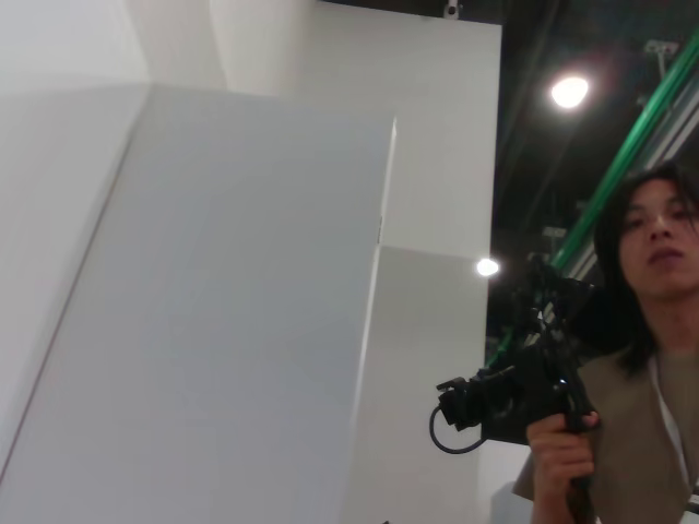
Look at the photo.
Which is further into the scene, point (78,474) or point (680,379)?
point (680,379)
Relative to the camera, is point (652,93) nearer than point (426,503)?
No
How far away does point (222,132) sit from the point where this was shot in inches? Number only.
41.1
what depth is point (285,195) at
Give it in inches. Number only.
38.5
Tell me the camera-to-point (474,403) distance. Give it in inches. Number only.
34.5
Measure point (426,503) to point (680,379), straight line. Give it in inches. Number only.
38.2
